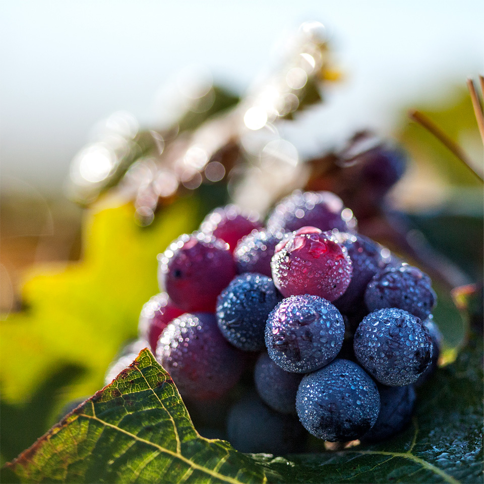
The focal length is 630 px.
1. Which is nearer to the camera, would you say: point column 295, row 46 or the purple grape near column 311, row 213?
The purple grape near column 311, row 213.
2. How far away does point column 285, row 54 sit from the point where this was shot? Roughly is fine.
Approx. 0.18 m.
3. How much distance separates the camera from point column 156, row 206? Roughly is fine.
Approx. 0.18 m.
